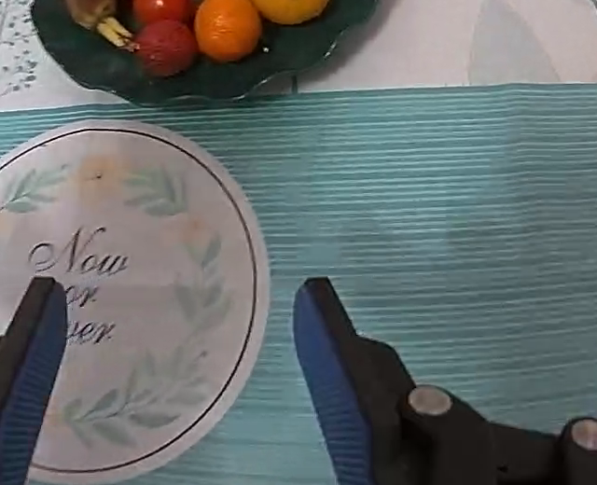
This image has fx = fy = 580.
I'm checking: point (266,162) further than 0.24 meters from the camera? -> yes
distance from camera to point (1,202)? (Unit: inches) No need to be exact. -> 12 inches
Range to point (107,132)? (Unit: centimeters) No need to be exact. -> 31 centimeters
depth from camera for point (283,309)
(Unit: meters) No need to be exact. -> 0.28 meters
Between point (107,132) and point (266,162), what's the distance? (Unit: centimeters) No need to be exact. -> 10 centimeters
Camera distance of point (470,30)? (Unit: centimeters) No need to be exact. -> 32 centimeters
